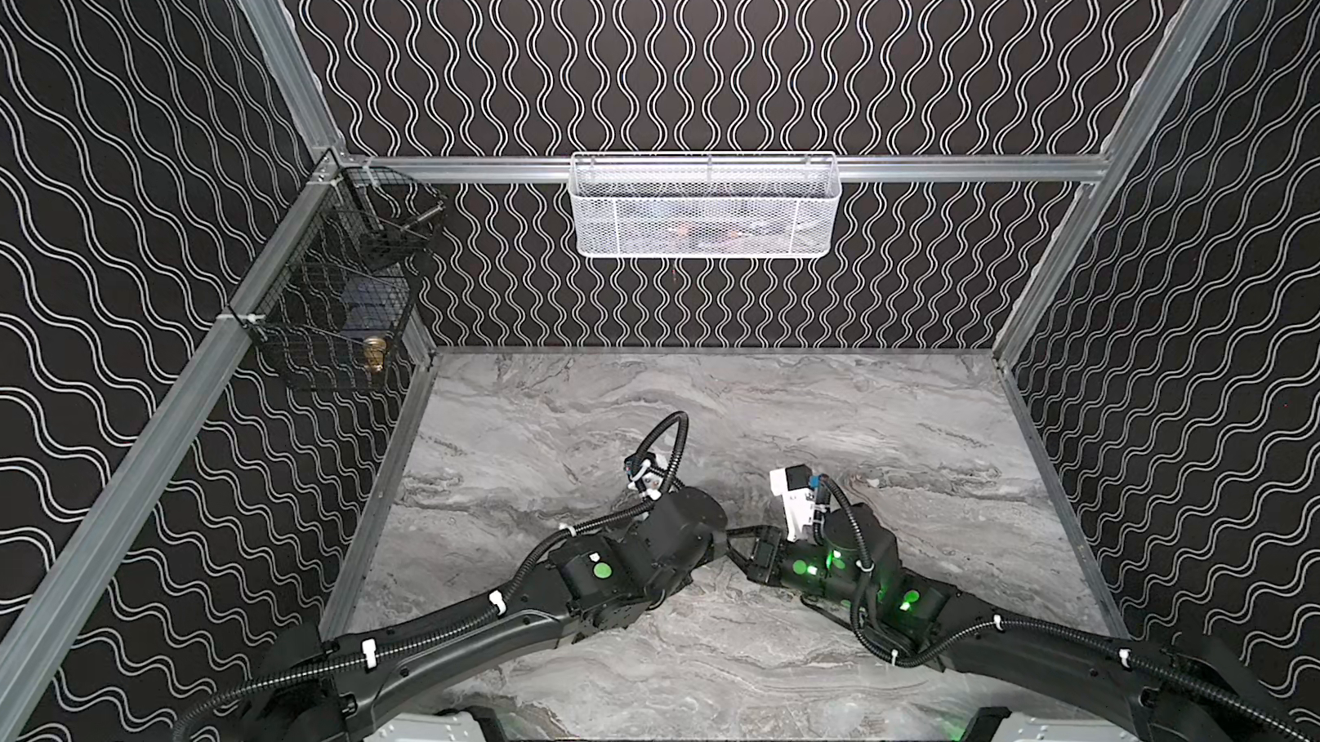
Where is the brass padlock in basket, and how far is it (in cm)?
(374, 346), 82.0 cm
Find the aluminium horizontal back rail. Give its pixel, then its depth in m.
(352, 169), 0.926 m
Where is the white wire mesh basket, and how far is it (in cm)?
(755, 211), 96.2 cm
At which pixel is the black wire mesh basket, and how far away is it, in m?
(334, 312), 0.948 m
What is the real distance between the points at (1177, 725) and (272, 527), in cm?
96.9
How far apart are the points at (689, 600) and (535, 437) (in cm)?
40.8
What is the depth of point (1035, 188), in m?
0.990
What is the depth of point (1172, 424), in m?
0.817
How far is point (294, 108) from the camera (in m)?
0.852
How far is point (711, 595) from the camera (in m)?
0.911
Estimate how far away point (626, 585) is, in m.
0.538
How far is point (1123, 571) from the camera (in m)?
0.928
